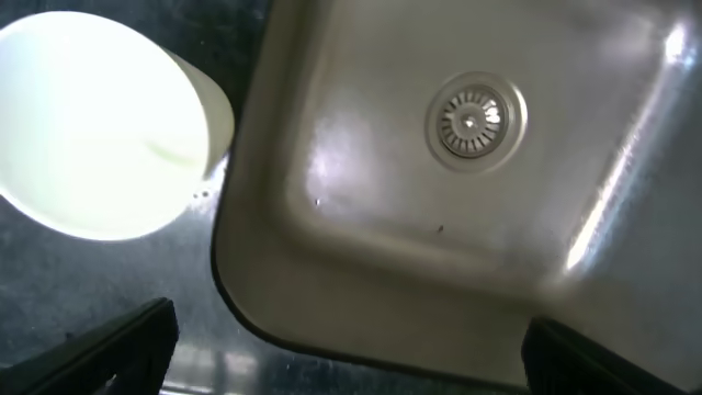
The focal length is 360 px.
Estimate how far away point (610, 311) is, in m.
0.431
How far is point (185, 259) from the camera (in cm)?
22.4
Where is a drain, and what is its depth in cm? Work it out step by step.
Pixel: (476, 115)
Edge pixels: (427, 121), (525, 121)
Size in the image = 525 − 427 = 98 px
True size ≈ 11.5 cm
Depth = focal length × true size ÷ size in the image = 360 × 11.5 ÷ 98 = 42.2 cm
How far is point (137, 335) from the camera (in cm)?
8.0
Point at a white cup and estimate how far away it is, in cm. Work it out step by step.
Pixel: (117, 116)
Edge pixels: (116, 22), (116, 239)
Size in the image = 239 − 22 = 217 px
True size ≈ 7.3 cm
Depth = focal length × true size ÷ size in the image = 360 × 7.3 ÷ 217 = 12.1 cm
